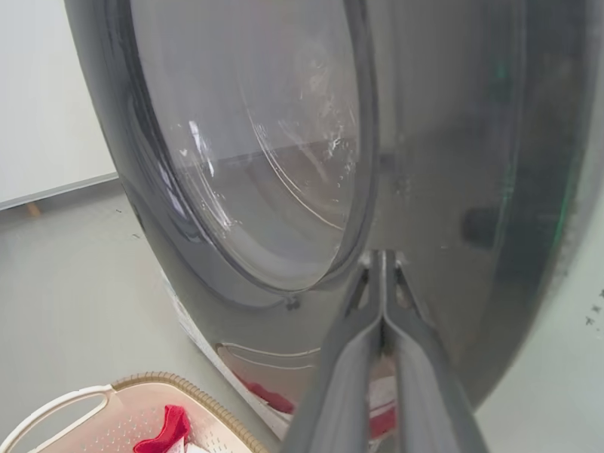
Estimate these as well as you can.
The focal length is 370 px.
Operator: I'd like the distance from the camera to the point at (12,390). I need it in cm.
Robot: 59.9 cm, roughly.
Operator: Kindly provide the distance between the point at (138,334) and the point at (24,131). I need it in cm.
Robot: Around 53.7 cm, point to point.
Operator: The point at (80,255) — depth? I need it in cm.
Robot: The camera is 87.9 cm from the point at (80,255).
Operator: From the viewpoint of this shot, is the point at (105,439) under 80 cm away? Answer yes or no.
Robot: yes
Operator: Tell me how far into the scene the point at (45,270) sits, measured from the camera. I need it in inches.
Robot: Somewhere near 33.0 in.
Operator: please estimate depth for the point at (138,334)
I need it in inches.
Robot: It's about 27.0 in away.
